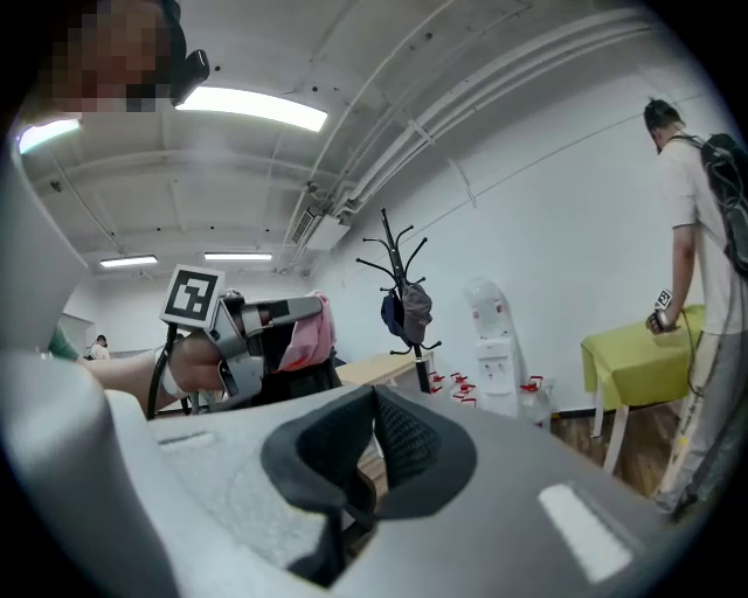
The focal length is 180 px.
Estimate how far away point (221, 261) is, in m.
3.114
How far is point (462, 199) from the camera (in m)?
1.557
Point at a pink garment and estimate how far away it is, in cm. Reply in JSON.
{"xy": [312, 341], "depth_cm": 22.8}
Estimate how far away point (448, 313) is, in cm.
181.3
